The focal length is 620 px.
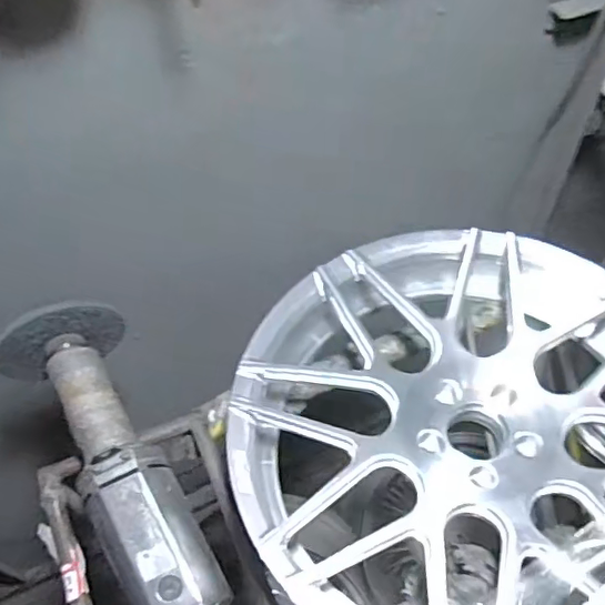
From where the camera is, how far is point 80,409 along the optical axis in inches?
25.60

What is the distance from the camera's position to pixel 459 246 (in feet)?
2.422

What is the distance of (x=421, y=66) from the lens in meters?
0.803

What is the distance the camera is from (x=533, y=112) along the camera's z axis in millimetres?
906

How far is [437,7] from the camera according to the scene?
74.8 cm

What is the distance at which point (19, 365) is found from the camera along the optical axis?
69.3 centimetres

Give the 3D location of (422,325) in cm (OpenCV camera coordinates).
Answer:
(14.0, 3.6, 70.0)

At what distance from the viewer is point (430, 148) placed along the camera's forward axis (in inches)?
35.68

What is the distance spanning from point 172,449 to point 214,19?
44.2 centimetres

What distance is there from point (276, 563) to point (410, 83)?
59.4 centimetres

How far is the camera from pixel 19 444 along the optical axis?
3.368 feet

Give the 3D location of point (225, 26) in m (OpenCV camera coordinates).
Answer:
(-0.067, -0.250, 0.666)

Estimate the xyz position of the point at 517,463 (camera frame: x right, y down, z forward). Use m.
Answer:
(0.226, 0.173, 0.605)

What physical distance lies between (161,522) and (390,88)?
0.574 m

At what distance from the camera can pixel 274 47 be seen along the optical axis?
0.709 meters

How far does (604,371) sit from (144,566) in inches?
20.33
